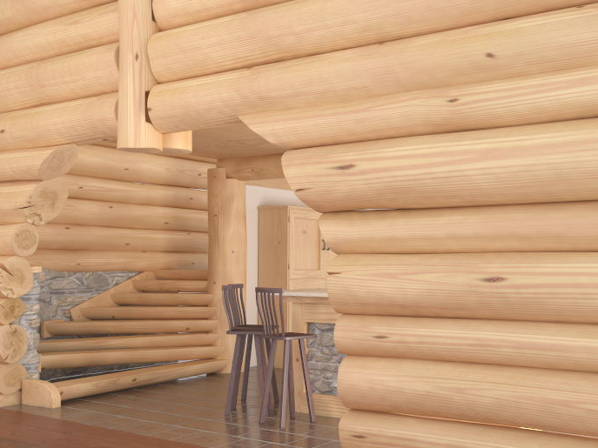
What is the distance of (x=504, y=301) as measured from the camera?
16.0ft

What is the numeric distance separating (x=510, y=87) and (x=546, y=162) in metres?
0.60

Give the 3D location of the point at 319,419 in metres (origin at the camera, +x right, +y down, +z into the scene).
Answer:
(0.20, 1.94, 7.60)

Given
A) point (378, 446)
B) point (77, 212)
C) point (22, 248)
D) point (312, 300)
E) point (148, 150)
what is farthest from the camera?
point (77, 212)

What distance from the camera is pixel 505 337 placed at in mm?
4878

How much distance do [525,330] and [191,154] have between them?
266 inches

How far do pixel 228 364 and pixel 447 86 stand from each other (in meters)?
6.63

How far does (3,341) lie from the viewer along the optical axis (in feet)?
27.6

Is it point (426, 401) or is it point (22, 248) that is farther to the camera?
point (22, 248)

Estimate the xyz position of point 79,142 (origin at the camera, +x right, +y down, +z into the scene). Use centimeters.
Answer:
(-219, -81, 793)

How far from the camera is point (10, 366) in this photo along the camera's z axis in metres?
8.53

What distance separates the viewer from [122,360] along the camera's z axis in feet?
32.2

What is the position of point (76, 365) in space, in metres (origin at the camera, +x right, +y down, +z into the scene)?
(-2.67, 1.71, 9.41)

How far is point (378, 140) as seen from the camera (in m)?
5.69

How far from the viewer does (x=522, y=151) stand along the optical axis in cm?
481

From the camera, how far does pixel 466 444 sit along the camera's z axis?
5.01 m

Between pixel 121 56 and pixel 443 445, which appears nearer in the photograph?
pixel 443 445

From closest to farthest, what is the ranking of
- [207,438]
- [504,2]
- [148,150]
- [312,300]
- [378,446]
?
[504,2], [378,446], [207,438], [148,150], [312,300]

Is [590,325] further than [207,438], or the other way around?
[207,438]

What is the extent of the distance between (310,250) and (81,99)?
4.93 m

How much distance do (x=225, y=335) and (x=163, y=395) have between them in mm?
1987

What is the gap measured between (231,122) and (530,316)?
311cm

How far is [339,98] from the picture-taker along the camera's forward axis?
19.3ft
